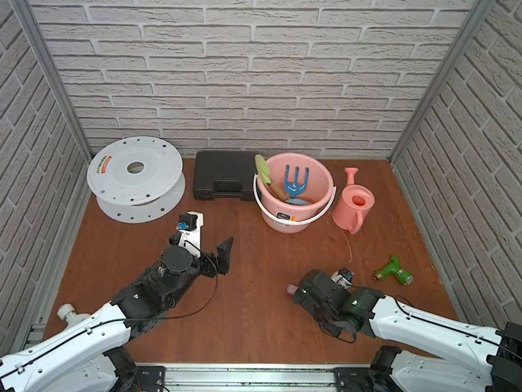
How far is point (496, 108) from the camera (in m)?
0.80
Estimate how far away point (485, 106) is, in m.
0.83
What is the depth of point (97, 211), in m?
1.07
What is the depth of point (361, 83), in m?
1.02
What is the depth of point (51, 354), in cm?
46.5
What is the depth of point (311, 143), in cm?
121.5
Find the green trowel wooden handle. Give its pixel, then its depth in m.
(261, 165), 0.947 m
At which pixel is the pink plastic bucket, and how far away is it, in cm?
(300, 187), 101.0 cm
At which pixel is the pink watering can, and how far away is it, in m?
(353, 202), 0.951 m
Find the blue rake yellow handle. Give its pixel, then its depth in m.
(295, 188), 1.006 m
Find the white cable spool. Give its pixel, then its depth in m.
(141, 179), 1.031 m
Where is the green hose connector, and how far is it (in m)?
(394, 268), 0.929 m
